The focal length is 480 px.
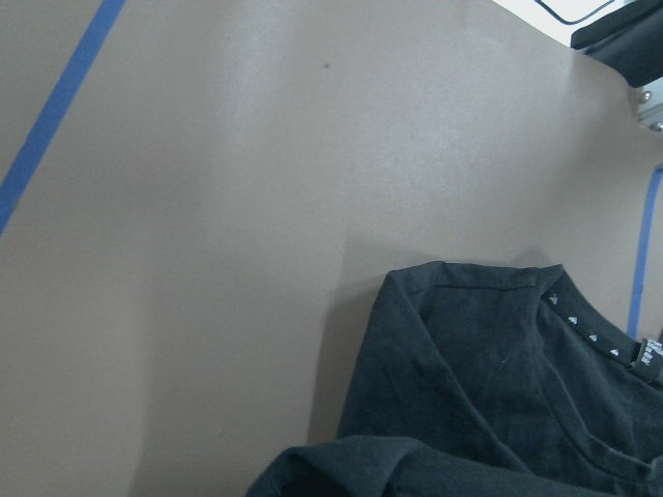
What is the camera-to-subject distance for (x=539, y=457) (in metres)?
0.30

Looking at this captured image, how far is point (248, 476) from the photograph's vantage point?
0.24 meters

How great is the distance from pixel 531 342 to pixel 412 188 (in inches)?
5.01

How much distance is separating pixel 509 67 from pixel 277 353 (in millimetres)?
262

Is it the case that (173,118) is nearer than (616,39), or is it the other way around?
(173,118)

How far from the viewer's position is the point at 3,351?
21.7 cm

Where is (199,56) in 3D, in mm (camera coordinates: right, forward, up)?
(-74, 271, 110)

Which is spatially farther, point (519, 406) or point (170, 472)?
point (519, 406)

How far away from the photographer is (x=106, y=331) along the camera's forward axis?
23.2 cm

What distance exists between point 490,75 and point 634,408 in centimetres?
25.7

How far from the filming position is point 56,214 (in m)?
0.23

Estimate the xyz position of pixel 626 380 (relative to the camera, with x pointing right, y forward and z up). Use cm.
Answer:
(20.7, 33.8, -9.1)

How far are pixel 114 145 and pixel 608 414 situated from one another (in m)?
0.35

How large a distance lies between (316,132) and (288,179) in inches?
1.41

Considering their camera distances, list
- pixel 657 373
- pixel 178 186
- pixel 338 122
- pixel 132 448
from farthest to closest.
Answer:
pixel 657 373
pixel 338 122
pixel 178 186
pixel 132 448

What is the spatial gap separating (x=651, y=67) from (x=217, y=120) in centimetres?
35.1

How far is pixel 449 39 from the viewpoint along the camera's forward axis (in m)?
0.34

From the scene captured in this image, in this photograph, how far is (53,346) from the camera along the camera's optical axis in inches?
8.81

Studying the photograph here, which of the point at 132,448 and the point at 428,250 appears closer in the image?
the point at 132,448

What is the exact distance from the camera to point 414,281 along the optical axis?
11.50 inches

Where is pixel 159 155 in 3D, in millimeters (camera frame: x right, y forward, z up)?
(-91, 254, 51)

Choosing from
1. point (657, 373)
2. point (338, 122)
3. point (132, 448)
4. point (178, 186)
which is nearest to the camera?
point (132, 448)

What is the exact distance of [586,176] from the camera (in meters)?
0.36
